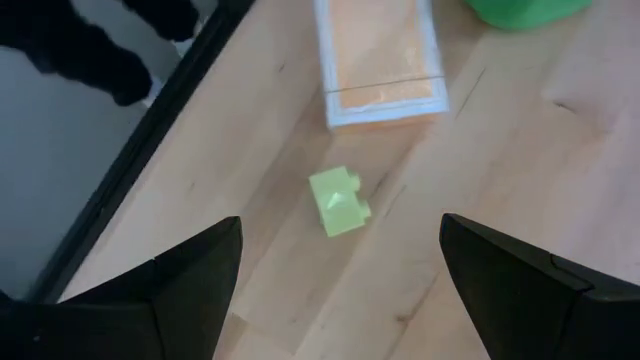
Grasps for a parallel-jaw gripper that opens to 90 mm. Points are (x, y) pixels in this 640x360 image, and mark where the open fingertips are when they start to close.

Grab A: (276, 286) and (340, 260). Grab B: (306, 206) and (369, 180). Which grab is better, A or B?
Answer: B

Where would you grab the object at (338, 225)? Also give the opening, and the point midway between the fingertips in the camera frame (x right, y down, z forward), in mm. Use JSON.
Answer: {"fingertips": [[301, 212], [378, 182]], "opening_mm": 47, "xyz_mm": [12, 11, 186]}

